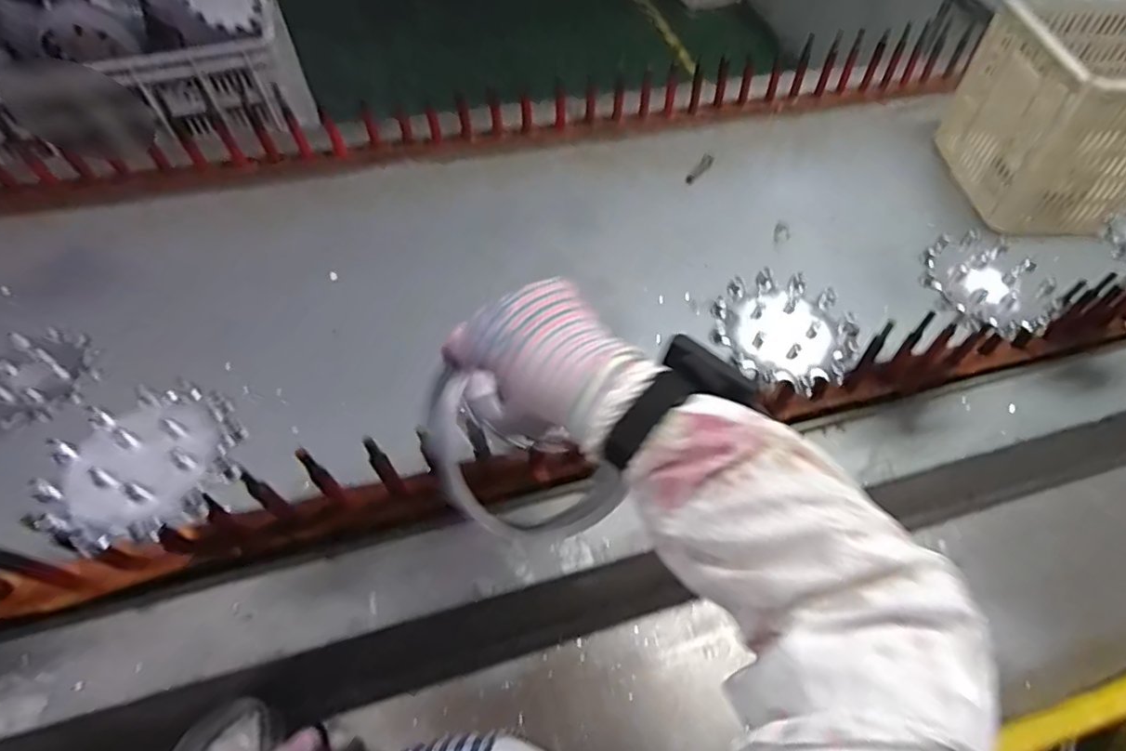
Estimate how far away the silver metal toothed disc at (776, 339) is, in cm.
60.8
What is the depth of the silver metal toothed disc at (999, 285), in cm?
66.5
